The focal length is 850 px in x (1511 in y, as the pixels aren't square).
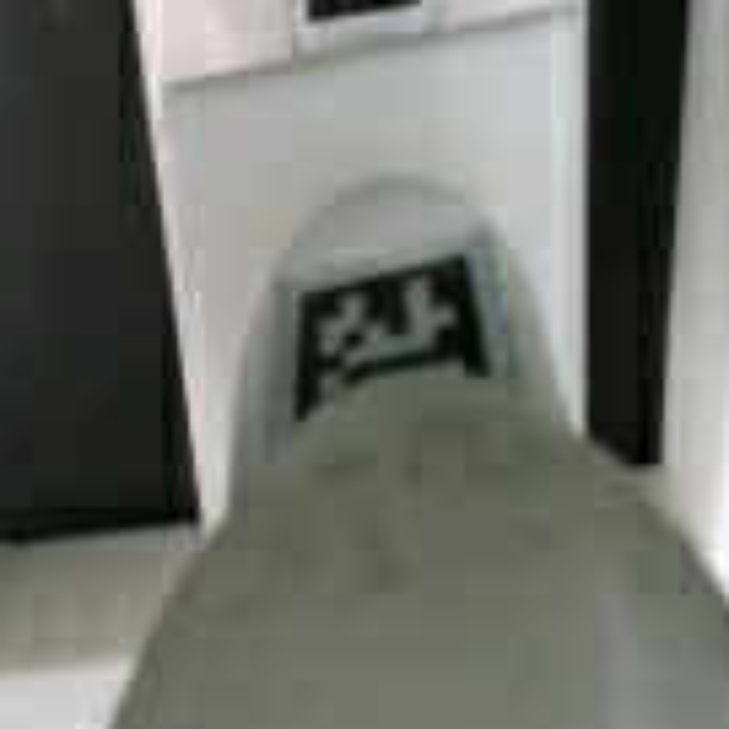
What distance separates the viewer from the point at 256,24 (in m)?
0.16

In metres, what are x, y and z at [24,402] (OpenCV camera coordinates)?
(-0.075, 0.005, 0.191)

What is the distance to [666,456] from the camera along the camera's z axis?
0.20 m

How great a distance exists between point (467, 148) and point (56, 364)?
9.4 centimetres

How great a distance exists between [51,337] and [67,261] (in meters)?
0.01

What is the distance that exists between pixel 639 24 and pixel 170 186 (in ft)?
0.32

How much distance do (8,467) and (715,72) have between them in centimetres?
15.7

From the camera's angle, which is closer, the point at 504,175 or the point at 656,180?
the point at 504,175

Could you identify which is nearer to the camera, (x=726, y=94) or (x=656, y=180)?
(x=726, y=94)

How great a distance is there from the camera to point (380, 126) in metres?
0.16

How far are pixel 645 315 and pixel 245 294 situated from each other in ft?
0.30

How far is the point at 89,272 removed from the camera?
18.5cm

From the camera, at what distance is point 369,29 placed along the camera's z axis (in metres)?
0.16

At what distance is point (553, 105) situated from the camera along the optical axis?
0.527ft

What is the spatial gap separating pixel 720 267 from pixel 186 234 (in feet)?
0.34

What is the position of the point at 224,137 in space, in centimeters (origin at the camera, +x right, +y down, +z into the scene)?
(-2.6, -2.4, 16.2)

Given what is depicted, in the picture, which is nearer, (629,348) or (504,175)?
(504,175)

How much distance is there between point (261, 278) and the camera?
165 millimetres

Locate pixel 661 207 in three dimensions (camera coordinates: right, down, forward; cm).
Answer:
(6.6, -1.9, 18.8)

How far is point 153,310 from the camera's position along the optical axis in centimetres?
18.8

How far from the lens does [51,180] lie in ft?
0.59
